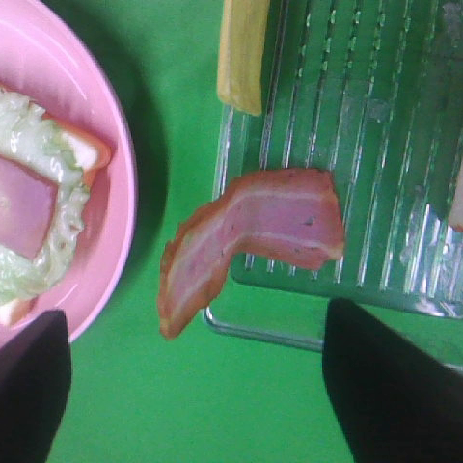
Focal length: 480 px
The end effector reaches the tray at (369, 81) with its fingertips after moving 8.7 cm to the right, 4.9 cm up and 13.1 cm forward.
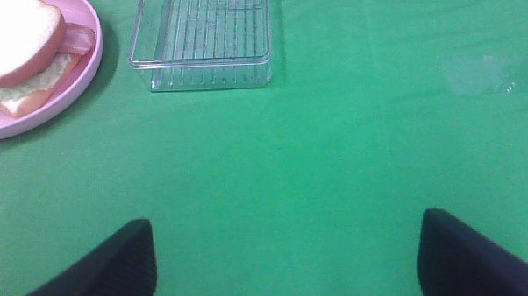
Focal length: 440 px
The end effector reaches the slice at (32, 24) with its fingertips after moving 23.0 cm to the left, 1.7 cm up and 33.4 cm forward.
